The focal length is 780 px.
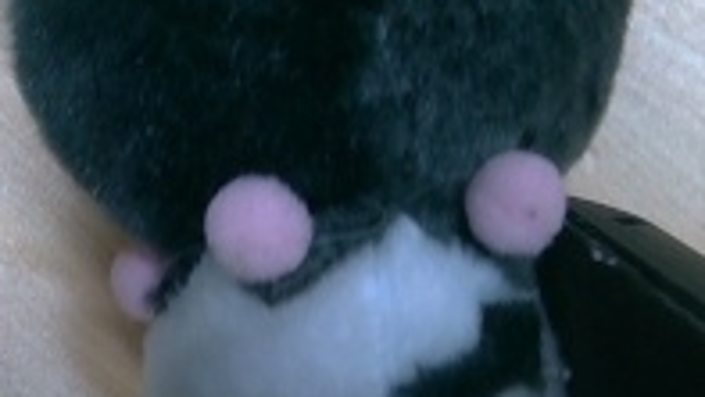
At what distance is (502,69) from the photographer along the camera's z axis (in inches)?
2.71

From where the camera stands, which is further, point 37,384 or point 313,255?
point 37,384

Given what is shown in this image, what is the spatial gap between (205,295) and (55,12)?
34mm

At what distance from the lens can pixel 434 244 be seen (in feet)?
0.227

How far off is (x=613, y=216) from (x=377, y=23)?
4.0cm

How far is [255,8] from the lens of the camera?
64mm

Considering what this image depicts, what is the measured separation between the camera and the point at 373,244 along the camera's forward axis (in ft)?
0.221

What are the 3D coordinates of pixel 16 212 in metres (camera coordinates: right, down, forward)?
(-0.054, 0.002, 0.117)

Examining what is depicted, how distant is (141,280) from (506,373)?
3.5 cm

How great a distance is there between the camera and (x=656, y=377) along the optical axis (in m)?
0.076

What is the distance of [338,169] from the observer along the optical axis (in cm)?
6.7

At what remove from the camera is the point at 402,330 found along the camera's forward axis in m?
0.066

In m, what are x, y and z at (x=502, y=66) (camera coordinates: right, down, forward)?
(0.012, -0.011, 0.069)

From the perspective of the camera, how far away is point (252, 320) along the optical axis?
2.65 inches

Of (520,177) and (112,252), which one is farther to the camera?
(112,252)

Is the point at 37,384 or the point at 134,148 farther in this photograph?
the point at 37,384

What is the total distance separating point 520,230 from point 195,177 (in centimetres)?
2.8

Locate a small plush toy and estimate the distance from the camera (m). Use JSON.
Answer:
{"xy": [327, 51], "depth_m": 0.065}
